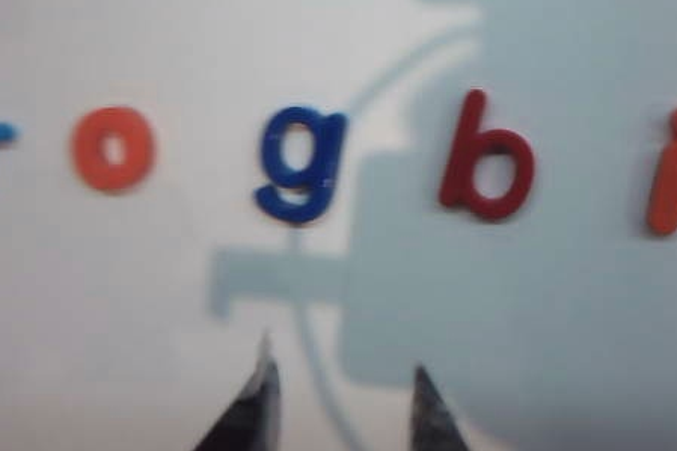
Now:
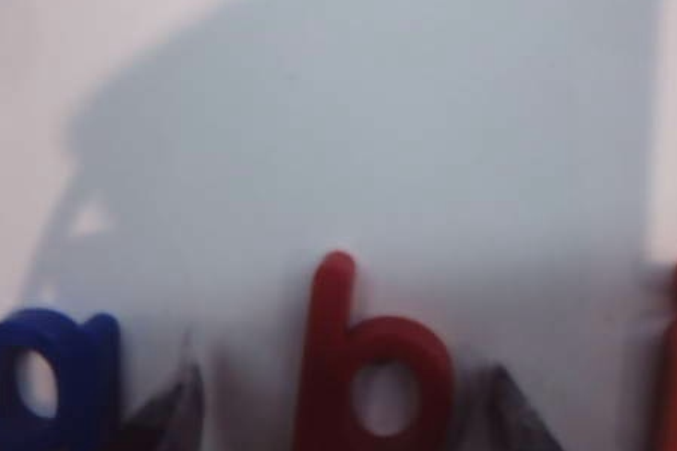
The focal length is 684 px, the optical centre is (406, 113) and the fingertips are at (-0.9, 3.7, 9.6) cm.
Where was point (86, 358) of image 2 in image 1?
[328, 133]
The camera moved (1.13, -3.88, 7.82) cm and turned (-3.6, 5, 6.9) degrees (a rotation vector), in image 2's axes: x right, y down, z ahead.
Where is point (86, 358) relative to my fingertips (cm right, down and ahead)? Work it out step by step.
Same point in image 1: (328, 133)
Lens distortion: small
With the camera's turn undone = (328, 133) rotated by (3.6, -5, -6.9) degrees = (267, 103)
Shift in y = 103 - 358 = -255 px
Pixels from centre = 103 - 113 = -10 px
Depth = (focal length * move down - pixels from centre * move ahead) / shift = (684 * (-3.88) - (-10) * 7.82) / (-255) = (-2653.92 - (-78.2)) / (-255) = -2575.72 / (-255) = 10.1 cm
Right of the camera = (x - centre x) * depth / focal length = (86 - 406) * 10.1 / 684 = -4.7 cm
Down from the camera = (y - centre y) * depth / focal length = (358 - 113) * 10.1 / 684 = 3.6 cm
Offset = (right, down, depth) - fingertips = (-4.7, 3.6, 10.1) - (-0.9, 3.7, 9.6) = (-3.8, -0.1, 0.5) cm
Between the fingers? maybe
